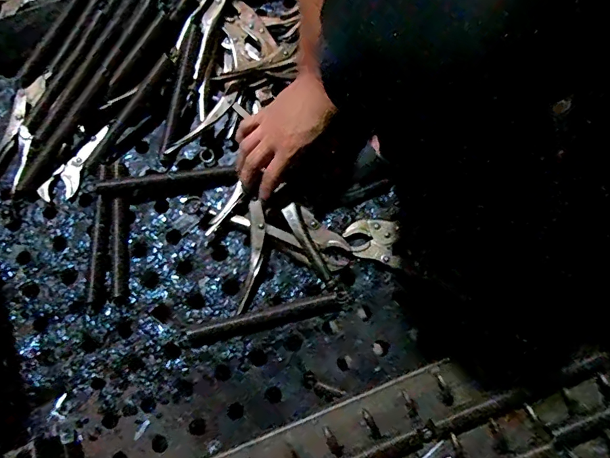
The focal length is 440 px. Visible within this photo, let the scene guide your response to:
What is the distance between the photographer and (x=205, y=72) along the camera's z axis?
63.8cm

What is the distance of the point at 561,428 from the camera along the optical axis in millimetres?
479

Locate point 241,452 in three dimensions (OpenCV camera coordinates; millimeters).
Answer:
(-69, 239, 469)

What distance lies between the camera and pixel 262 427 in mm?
545

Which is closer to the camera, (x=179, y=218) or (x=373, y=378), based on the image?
(x=373, y=378)

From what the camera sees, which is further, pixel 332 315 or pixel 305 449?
pixel 332 315

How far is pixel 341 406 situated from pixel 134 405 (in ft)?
0.875

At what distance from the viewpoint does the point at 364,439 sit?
1.546 ft

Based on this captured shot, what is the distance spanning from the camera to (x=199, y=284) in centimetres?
59.5

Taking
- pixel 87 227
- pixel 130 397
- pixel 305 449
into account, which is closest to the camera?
pixel 305 449

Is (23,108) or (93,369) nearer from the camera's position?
(93,369)

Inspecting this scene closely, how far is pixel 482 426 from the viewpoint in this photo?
47.9cm

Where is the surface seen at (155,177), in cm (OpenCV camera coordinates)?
(-21.1, -7.3, 60.7)

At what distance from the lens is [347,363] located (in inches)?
22.48

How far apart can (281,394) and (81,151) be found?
44.2 cm

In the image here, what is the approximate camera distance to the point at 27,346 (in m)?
0.551

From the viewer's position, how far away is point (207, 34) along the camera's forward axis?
63.5 cm

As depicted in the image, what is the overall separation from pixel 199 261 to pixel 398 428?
1.060 feet

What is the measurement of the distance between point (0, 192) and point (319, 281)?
468 millimetres

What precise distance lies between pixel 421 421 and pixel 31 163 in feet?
1.989

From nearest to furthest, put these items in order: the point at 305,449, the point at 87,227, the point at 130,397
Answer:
the point at 305,449 < the point at 130,397 < the point at 87,227

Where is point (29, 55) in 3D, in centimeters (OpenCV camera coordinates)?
(-41.9, -26.4, 64.3)

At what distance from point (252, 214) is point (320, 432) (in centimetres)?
27.7
